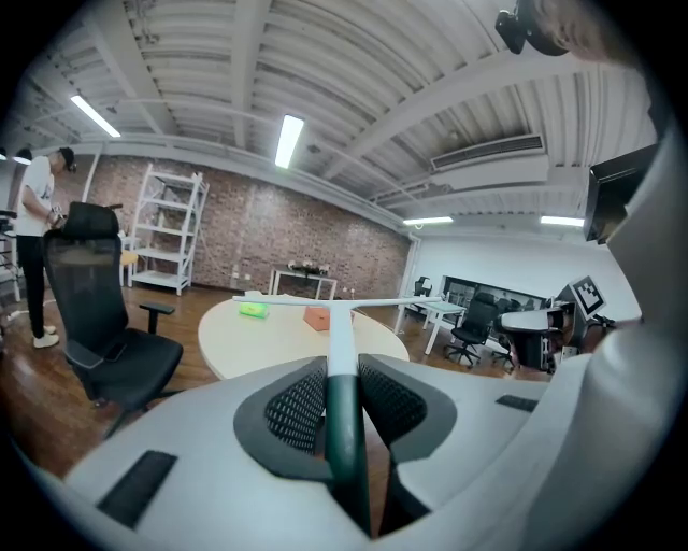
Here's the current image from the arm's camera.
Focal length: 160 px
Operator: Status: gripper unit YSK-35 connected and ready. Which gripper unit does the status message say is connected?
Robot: The status message says unit YSK-35 is connected.
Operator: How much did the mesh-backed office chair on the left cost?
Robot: Can't tell from the photo.
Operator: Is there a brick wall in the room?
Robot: Yes, there is a brick wall in the background.
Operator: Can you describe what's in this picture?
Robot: A fisheye view from a gripper holding a T-shaped tool with a dark green handle, in an office-like room with a round table, black chairs, white shelves, a brick wall and a person standing at the left.
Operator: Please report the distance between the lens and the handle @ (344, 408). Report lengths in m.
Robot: Around 0.08 m
